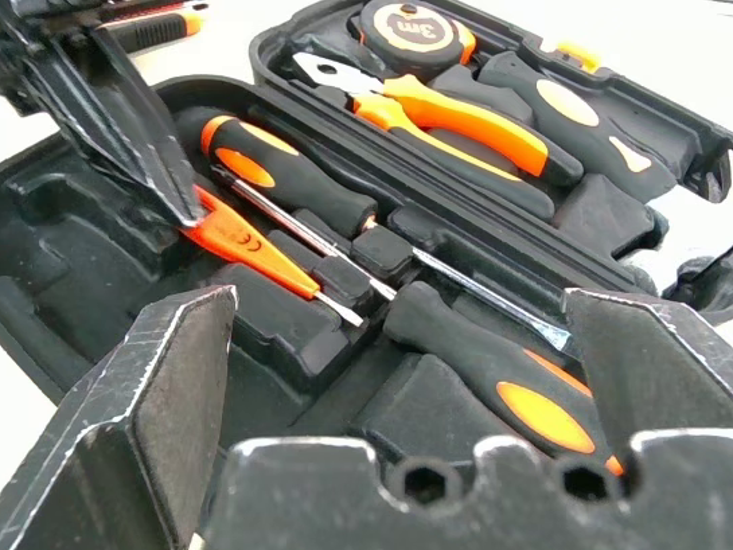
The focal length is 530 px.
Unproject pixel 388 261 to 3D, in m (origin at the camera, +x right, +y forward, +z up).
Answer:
(0.008, 0.195, 0.005)

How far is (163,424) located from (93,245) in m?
0.157

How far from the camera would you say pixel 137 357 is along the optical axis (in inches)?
2.73

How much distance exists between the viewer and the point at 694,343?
0.226 ft

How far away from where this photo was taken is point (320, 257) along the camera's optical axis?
19.8 cm

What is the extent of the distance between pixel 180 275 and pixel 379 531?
0.551 feet

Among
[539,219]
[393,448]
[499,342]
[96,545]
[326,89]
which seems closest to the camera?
[96,545]

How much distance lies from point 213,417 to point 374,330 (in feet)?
0.336

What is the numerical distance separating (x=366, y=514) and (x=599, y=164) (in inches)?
9.17

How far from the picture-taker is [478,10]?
1.025 ft

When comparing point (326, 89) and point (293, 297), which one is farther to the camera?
point (326, 89)

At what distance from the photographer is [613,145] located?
0.249 metres

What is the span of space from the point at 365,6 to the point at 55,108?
18.9 cm

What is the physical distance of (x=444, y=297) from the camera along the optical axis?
20.0 centimetres

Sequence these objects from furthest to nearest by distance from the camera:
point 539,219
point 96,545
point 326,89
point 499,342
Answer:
point 326,89, point 539,219, point 499,342, point 96,545

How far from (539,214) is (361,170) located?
0.076 m

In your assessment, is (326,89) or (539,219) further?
(326,89)

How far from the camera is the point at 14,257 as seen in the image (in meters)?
0.187

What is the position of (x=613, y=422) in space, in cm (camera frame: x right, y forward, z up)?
(4.3, 9.0, -2.5)

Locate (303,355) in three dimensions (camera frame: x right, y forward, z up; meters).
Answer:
(-0.020, 0.169, -0.026)

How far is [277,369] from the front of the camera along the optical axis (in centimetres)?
17.7

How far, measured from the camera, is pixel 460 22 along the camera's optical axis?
315 mm

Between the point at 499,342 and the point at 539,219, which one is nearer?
the point at 499,342
